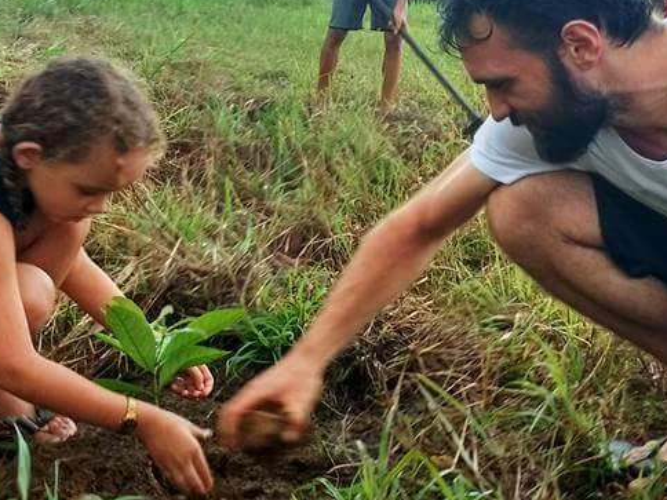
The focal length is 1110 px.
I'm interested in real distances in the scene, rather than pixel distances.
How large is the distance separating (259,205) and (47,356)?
1044 mm

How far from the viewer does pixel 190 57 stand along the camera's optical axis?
5328 millimetres

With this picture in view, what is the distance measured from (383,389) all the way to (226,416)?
2.49ft

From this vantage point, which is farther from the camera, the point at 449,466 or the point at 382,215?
the point at 382,215

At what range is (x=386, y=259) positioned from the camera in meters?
1.82

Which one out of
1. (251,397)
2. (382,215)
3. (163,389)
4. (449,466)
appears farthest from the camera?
(382,215)

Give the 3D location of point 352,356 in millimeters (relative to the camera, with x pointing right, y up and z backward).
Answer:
(41, -227, -2392)

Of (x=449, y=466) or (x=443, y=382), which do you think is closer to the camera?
(x=449, y=466)

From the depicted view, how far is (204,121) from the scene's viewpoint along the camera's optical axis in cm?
388

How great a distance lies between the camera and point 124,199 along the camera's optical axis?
122 inches

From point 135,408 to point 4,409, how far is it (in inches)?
17.4

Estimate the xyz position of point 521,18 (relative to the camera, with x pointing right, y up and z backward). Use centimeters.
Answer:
(29, 36, -169)

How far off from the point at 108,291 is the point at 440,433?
0.70 meters

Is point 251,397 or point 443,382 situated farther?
point 443,382

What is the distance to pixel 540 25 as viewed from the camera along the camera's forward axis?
5.54ft

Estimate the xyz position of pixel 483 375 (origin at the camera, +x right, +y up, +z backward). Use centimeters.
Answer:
(30, -25, -219)

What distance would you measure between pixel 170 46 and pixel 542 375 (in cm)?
381

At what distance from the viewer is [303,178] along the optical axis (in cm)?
340

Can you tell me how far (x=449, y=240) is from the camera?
3027mm

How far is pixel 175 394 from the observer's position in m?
2.30

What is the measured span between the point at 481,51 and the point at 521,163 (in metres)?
0.29

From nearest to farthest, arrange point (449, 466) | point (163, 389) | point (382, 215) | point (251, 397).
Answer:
1. point (251, 397)
2. point (449, 466)
3. point (163, 389)
4. point (382, 215)

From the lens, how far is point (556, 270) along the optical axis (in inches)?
78.7
